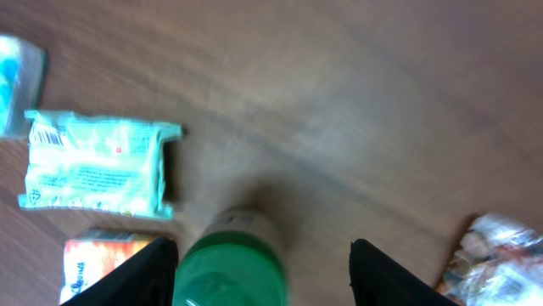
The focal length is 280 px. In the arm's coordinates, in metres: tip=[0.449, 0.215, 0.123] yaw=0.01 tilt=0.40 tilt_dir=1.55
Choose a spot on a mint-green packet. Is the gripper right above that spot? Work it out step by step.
Mint-green packet: pixel (97, 162)
Where the gripper would land: (267, 189)
Gap right in the picture ≈ -0.128 m
Gap up in the picture ≈ 0.021 m
Picture right, in the arm's axes = (cos(yaw), sin(yaw)) = (cos(0.01), sin(0.01)) = (1.000, 0.010)
Picture up, in the arm's axes = (-sin(yaw), cos(yaw)) = (-0.010, 1.000)
Move = gap right * picture right + gap up * picture up = -0.128 * (1.000, 0.010) + 0.021 * (-0.010, 1.000) = (-0.128, 0.020) m
Goal = tip + move = (0.449, 0.215) + (-0.128, 0.020) = (0.321, 0.235) m
Length of the move = sqrt((-0.128)^2 + 0.020^2) = 0.130 m
Lined up (within 0.02 m)? 0.130 >= 0.02, so no
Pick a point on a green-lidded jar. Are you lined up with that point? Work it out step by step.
Green-lidded jar: pixel (231, 271)
Where the gripper would land: (267, 189)
Gap right in the picture ≈ -0.017 m
Gap up in the picture ≈ -0.022 m
Picture right, in the arm's axes = (cos(yaw), sin(yaw)) = (cos(0.01), sin(0.01)) = (1.000, 0.010)
Picture up, in the arm's axes = (-sin(yaw), cos(yaw)) = (-0.010, 1.000)
Move = gap right * picture right + gap up * picture up = -0.017 * (1.000, 0.010) + (-0.022) * (-0.010, 1.000) = (-0.017, -0.022) m
Goal = tip + move = (0.449, 0.215) + (-0.017, -0.022) = (0.432, 0.193) m
Length of the move = sqrt((-0.017)^2 + (-0.022)^2) = 0.028 m
Lined up (within 0.02 m)? 0.028 >= 0.02, so no
